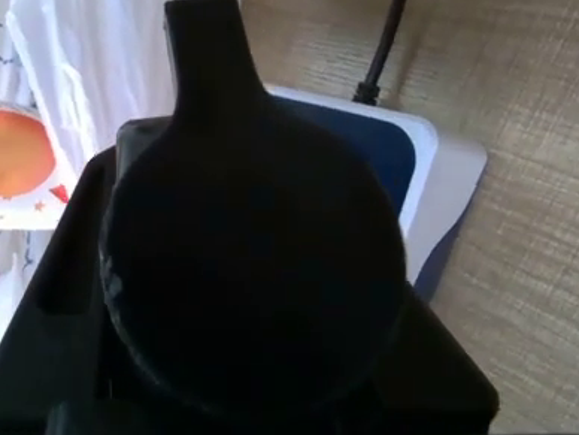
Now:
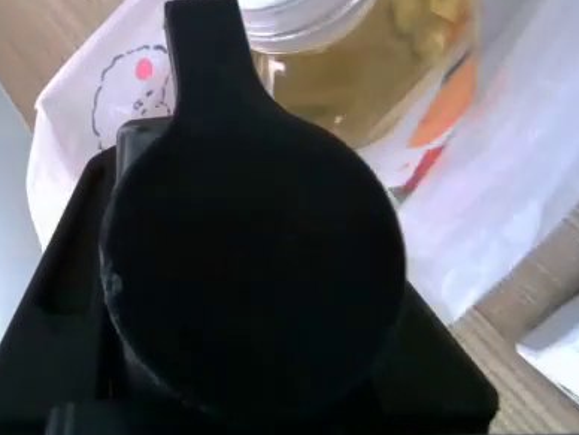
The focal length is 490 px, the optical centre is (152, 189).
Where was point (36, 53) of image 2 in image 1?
out of view
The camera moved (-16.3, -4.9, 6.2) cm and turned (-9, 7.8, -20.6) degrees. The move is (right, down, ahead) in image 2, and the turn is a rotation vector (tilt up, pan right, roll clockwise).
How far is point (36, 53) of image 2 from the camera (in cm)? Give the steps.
Match in image 1: out of view, so can't triangulate
Estimated depth ≈ 38.3 cm
